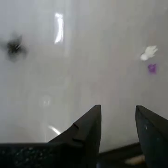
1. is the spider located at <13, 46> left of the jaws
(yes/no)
Yes
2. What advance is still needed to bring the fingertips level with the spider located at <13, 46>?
10.0 centimeters.
